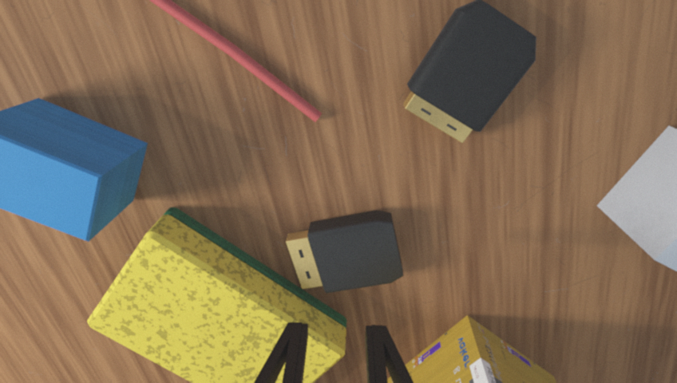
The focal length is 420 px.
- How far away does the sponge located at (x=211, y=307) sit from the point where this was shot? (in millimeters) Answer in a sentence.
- The sponge located at (x=211, y=307) sits about 183 millimeters away.
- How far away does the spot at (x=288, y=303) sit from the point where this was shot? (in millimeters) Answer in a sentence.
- The spot at (x=288, y=303) sits about 191 millimeters away.
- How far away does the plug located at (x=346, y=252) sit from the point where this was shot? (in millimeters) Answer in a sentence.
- The plug located at (x=346, y=252) sits about 181 millimeters away.
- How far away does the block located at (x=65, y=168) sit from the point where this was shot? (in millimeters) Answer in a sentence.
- The block located at (x=65, y=168) sits about 145 millimeters away.
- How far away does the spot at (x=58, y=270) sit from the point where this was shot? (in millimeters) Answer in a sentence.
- The spot at (x=58, y=270) sits about 211 millimeters away.
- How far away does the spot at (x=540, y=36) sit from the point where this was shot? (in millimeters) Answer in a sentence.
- The spot at (x=540, y=36) sits about 151 millimeters away.
